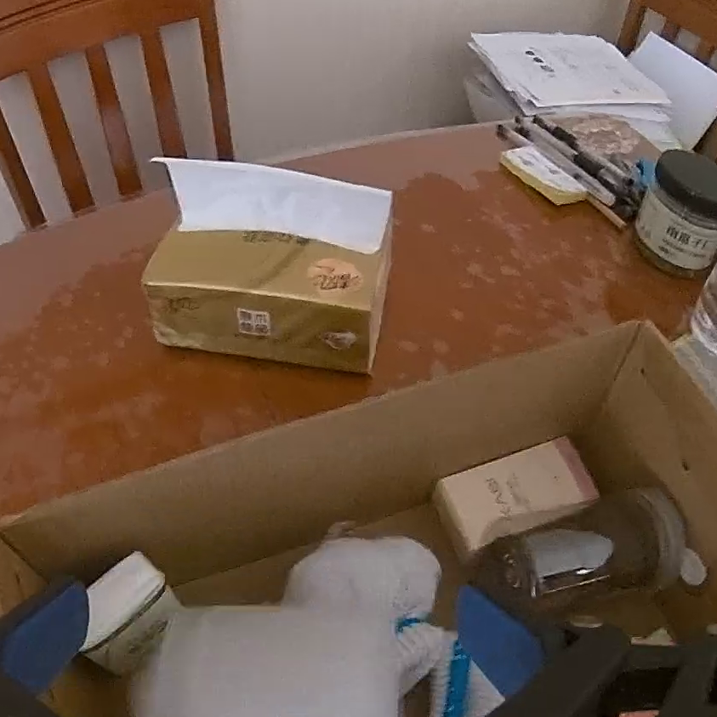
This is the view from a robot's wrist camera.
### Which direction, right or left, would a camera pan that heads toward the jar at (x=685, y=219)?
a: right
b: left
a: right

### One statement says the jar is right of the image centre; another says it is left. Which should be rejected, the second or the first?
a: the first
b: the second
b: the second

